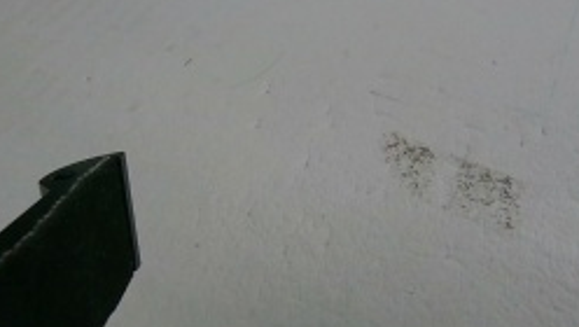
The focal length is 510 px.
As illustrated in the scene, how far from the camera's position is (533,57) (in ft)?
0.666

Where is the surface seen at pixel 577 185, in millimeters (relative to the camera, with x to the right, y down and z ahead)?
(97, 7, 164)

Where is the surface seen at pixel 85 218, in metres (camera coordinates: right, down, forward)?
(-0.030, 0.008, 0.078)

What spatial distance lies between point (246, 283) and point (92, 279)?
0.273 ft

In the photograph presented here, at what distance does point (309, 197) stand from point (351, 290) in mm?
37

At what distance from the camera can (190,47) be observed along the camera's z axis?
0.233 meters

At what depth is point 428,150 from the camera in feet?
0.593

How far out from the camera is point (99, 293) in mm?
81

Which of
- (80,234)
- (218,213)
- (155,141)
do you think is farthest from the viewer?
(155,141)

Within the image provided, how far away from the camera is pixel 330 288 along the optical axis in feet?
0.504

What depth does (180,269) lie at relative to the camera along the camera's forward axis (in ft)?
0.539

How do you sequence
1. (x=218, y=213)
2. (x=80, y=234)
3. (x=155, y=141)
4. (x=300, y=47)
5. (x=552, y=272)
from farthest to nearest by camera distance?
(x=300, y=47)
(x=155, y=141)
(x=218, y=213)
(x=552, y=272)
(x=80, y=234)

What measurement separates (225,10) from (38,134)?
0.101 m

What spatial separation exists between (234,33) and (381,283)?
5.40 inches

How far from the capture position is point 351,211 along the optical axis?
0.556 ft

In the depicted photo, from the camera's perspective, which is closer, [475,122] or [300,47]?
[475,122]

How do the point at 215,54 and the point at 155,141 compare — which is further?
the point at 215,54

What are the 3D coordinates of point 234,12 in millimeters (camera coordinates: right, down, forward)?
(-26, -73, 245)

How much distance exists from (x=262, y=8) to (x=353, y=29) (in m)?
0.048

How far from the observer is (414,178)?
174 millimetres

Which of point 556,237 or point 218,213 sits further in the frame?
point 218,213

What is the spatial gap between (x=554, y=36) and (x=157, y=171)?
0.173 m

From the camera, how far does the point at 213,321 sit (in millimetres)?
152
